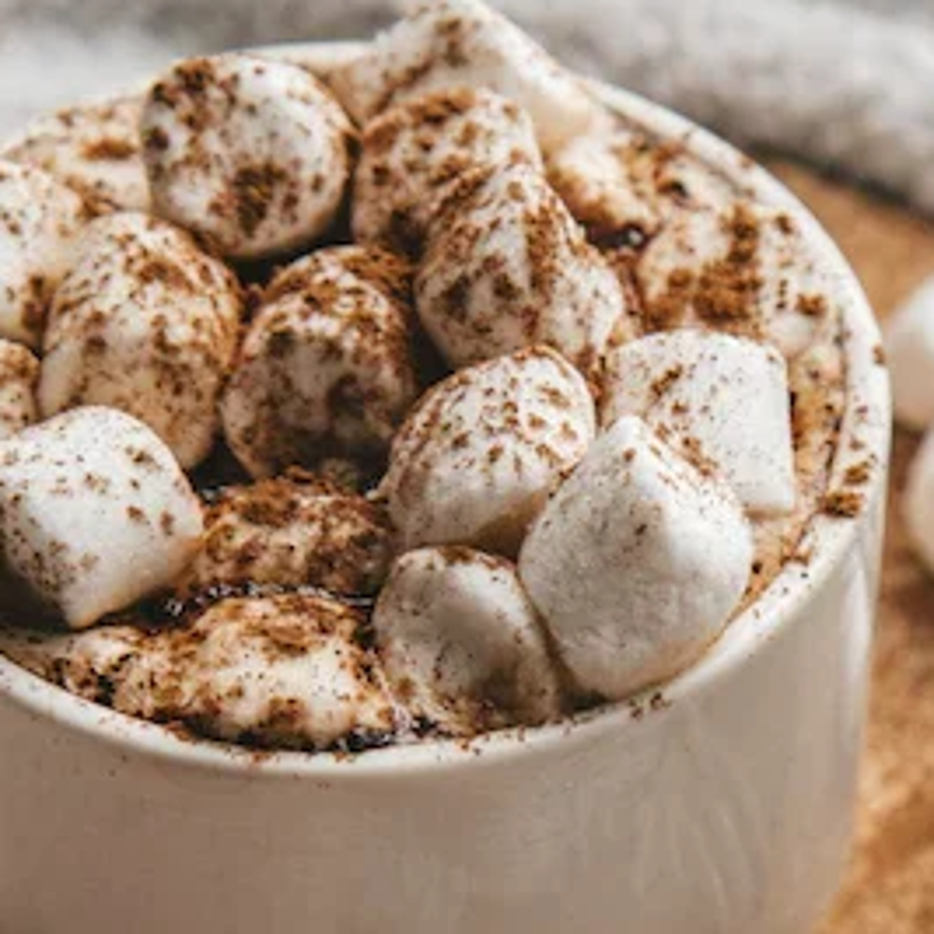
**Question:** Length of the marshmallow located at (260, 676) (longest side) (centimetres)? Tell me briefly.
**Answer:** Approximately 2 centimetres.

**Question:** Camera distance of the marshmallow located at (260, 676) (centimetres)? Tell me briefly.
**Answer:** It's 34 centimetres away.

**Question:** How far does the camera sit from the hot chocolate drink (centimetres)? Tell me briefly.
**Answer:** Somewhere near 36 centimetres.

